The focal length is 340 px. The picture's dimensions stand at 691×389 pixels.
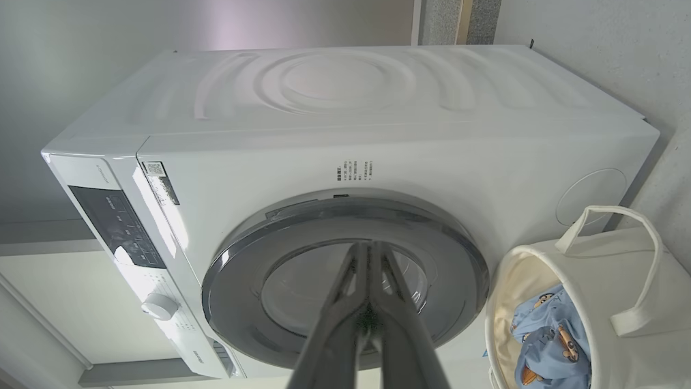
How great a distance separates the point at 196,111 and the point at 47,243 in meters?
1.304

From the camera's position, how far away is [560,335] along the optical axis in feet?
1.351

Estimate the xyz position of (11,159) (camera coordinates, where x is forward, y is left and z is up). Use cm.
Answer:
(134.5, 130.0, 13.7)

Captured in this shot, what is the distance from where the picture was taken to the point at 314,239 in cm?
48.5

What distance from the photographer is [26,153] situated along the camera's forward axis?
4.406 feet

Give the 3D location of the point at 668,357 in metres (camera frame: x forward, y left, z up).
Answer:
(0.336, -0.365, -0.184)

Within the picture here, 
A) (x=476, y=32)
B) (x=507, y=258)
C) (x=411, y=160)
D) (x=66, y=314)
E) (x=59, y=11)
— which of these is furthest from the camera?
(x=66, y=314)

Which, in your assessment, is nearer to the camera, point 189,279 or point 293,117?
point 293,117

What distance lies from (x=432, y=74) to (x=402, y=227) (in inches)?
12.50

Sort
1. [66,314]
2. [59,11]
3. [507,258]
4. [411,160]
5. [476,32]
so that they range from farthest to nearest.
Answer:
1. [66,314]
2. [59,11]
3. [476,32]
4. [507,258]
5. [411,160]

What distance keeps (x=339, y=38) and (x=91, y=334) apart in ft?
5.839

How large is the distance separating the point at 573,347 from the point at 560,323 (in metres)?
0.032

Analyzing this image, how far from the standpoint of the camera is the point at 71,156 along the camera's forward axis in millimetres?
430

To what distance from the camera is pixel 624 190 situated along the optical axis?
1.613 ft

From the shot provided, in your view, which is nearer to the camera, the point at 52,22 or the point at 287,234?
the point at 287,234

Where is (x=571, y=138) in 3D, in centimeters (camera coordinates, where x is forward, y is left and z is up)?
(43.1, -30.5, 7.6)

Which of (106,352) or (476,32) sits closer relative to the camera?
(476,32)

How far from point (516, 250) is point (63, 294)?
5.960ft

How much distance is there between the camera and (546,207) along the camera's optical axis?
50.5 cm

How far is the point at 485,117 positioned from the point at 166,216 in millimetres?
469

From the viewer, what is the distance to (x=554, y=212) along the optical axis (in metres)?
0.512

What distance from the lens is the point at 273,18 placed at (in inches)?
45.71

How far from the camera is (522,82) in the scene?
0.568m
